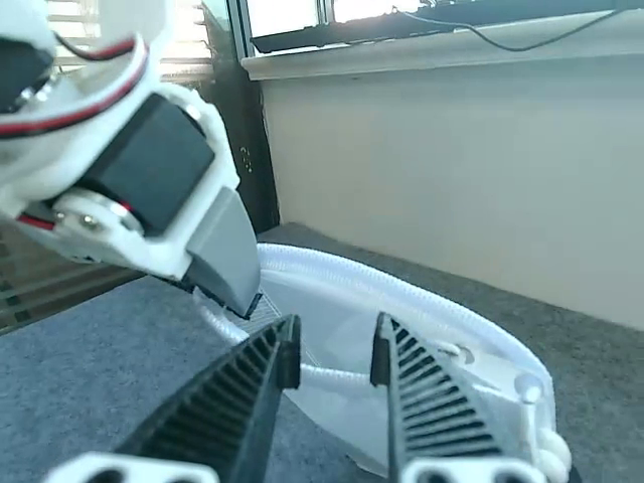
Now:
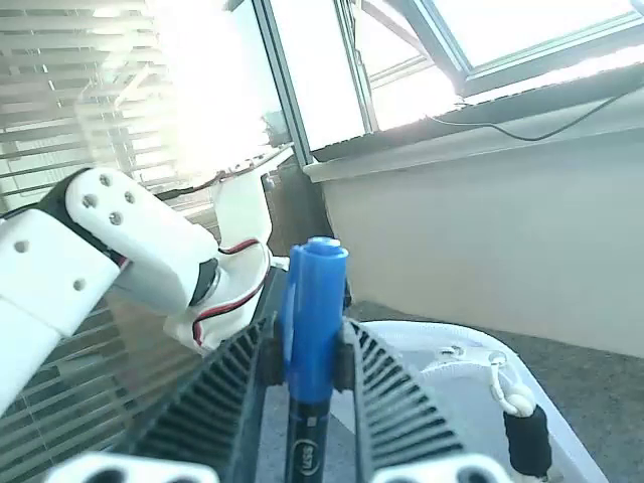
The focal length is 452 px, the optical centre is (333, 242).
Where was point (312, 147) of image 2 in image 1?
[255, 34]
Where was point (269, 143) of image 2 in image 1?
[203, 20]
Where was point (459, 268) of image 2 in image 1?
[400, 198]
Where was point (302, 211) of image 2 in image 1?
[235, 112]
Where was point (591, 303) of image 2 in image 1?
[531, 249]
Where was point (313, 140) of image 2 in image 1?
[257, 28]
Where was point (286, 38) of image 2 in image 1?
out of view
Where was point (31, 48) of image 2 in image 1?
out of view
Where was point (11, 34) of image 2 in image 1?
out of view
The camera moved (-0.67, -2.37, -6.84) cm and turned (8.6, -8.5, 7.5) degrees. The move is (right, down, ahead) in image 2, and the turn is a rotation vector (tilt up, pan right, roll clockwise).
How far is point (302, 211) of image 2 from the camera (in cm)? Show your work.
Same point in image 1: (235, 112)
Lens distortion: small
Without the rotation = (235, 112) rotated by (-8.6, 8.5, -7.5) degrees = (294, 194)
Disparity in y = 194 − 211 = -17 px
Pixels from centre = 194 − 242 = -48 px
Depth = (focal length × move down − pixels from centre × move ahead) / disparity = (452 × (-2.37) − (-48) × (-6.84)) / (-17) = (-1071.24 − 328.32) / (-17) = -1399.56 / (-17) = 82.3 cm
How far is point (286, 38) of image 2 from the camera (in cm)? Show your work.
Same point in image 1: out of view, so can't triangulate
Depth ≈ 77.0 cm
